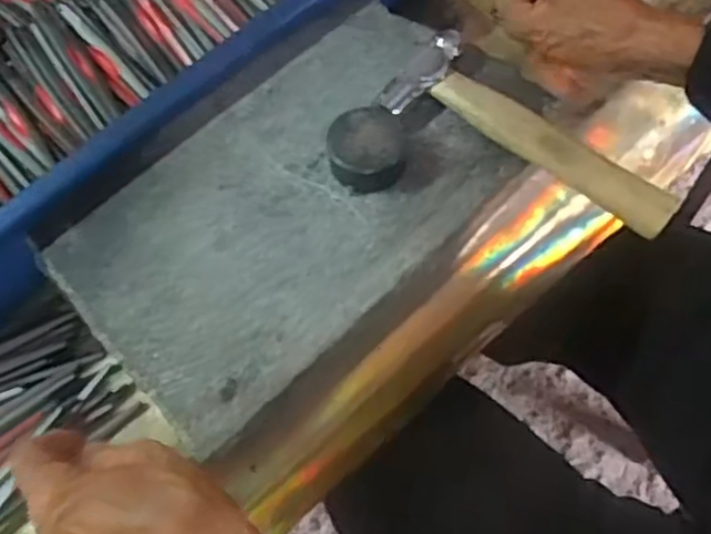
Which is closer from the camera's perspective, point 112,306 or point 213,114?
point 112,306

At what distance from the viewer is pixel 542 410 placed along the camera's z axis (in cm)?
94.0

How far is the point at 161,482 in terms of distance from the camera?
32.1 centimetres

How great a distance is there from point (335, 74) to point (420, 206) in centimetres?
9.3

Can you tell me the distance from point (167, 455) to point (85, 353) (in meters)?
0.103

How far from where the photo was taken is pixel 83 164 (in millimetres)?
389

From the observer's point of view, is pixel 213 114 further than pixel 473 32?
No

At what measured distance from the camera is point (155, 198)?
39.2cm

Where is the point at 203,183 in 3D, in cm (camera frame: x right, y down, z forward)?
(-7.6, -4.2, 39.5)

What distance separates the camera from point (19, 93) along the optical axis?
17.32 inches

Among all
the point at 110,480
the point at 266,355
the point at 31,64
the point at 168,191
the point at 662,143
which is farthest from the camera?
the point at 662,143

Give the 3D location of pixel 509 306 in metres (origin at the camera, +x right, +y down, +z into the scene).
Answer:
(0.092, 0.023, 0.471)

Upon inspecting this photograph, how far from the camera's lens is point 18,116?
43.7 cm

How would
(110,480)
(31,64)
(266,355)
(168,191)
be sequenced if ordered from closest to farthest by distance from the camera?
1. (110,480)
2. (266,355)
3. (168,191)
4. (31,64)

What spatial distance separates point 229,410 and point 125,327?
0.063 m

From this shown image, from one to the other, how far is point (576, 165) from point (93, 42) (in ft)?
0.908

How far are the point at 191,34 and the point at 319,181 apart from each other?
0.456 feet

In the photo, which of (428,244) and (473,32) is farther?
(473,32)

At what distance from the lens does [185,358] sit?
356 millimetres

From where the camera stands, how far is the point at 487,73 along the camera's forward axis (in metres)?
0.419

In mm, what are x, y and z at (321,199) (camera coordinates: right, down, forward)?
(-16, -33, 389)

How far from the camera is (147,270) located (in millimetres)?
375

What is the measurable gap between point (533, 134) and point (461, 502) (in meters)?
0.228
